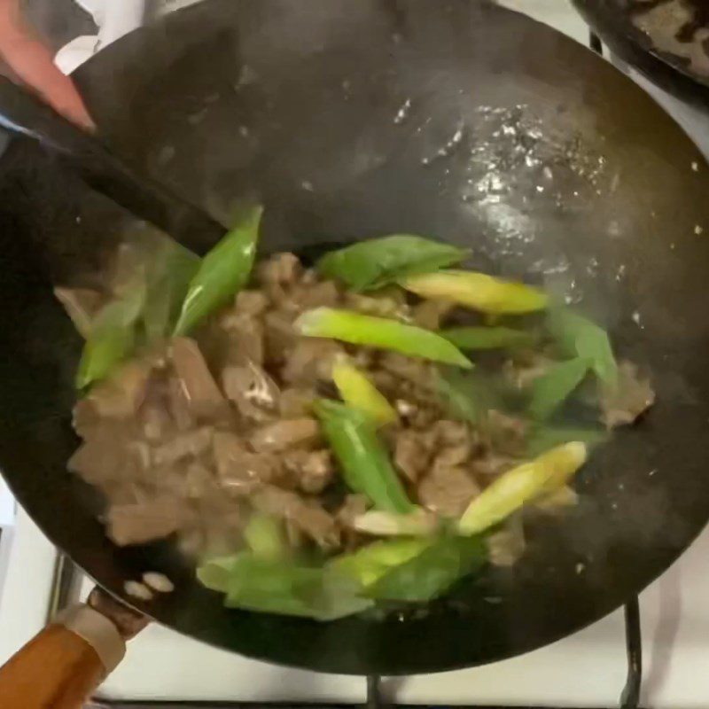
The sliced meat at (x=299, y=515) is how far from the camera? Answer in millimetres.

545 millimetres

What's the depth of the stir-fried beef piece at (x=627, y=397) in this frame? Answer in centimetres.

57.3 centimetres

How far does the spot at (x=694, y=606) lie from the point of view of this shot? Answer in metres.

0.555 metres

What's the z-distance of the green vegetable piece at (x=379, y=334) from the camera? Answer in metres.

0.586 metres

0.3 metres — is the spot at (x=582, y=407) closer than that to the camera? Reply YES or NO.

NO

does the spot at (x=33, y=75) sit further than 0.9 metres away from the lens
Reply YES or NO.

NO

